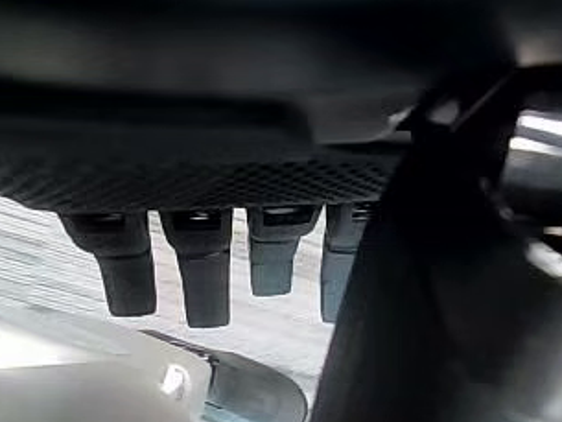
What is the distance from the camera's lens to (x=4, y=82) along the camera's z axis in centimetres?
5.9

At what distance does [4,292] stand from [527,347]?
1.946 ft

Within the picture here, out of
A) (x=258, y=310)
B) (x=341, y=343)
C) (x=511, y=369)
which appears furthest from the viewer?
(x=258, y=310)

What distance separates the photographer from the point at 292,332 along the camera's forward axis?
0.617 metres

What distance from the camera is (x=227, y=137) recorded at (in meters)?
0.068

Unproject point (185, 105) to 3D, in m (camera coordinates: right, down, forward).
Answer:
(-0.011, -0.011, 0.063)

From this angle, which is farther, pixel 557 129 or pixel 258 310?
pixel 258 310

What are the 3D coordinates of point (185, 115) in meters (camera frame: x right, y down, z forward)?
(-0.011, -0.011, 0.064)

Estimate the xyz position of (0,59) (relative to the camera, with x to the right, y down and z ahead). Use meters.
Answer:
(-0.028, -0.015, 0.057)

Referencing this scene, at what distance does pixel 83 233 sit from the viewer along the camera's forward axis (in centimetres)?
11.7

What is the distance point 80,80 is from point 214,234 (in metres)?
0.075

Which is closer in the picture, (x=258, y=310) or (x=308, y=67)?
(x=308, y=67)

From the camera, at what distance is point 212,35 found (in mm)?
56

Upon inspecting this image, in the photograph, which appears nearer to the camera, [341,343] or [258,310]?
[341,343]

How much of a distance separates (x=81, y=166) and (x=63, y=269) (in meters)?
0.535

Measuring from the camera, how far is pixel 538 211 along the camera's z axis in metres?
0.060

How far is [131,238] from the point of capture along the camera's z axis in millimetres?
127

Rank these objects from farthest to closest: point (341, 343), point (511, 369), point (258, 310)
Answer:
point (258, 310)
point (341, 343)
point (511, 369)

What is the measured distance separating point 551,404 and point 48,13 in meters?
0.058

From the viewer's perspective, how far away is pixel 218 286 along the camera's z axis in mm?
171

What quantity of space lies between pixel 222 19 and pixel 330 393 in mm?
47

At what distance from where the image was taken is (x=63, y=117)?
0.063 m
